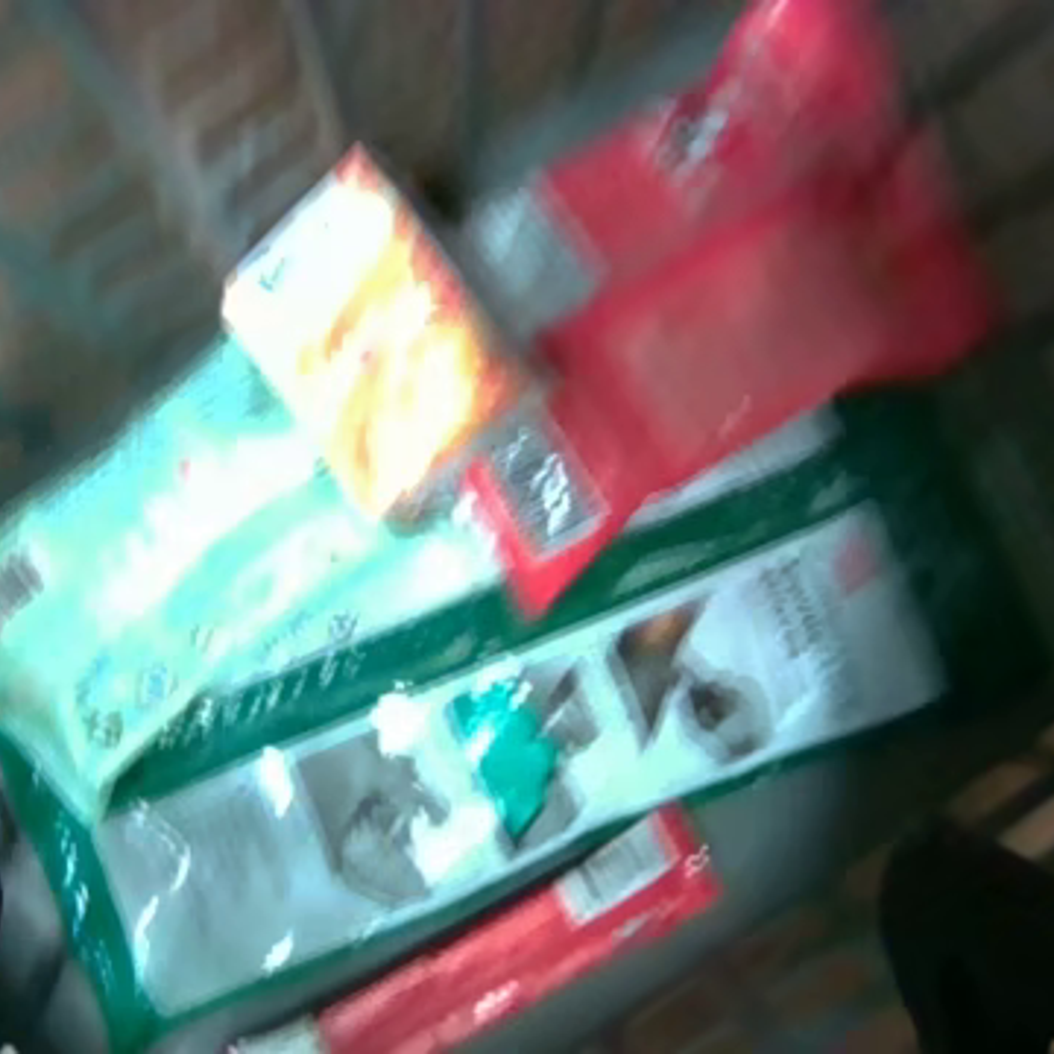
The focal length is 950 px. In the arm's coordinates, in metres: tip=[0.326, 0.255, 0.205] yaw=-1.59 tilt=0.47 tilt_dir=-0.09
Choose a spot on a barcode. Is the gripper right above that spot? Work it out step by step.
Barcode: pixel (622, 868)
Going straight down, the gripper lands at: (405, 651)
Error right in the picture: about 0.063 m
Error up in the picture: about -0.064 m
Picture right, in the arm's axes = (cos(yaw), sin(yaw)) = (cos(-1.59), sin(-1.59)) = (-0.019, -1.000)
Picture up, in the arm's axes = (-sin(yaw), cos(yaw)) = (1.000, -0.019)
Move = error right * picture right + error up * picture up = 0.063 * (-0.019, -1.000) + (-0.064) * (1.000, -0.019) = (-0.065, -0.062) m
Goal = tip + move = (0.326, 0.255) + (-0.065, -0.062) = (0.261, 0.193) m
Length of the move = sqrt((-0.065)^2 + (-0.062)^2) = 0.090 m
Lined up (within 0.02 m)? 0.090 >= 0.02, so no
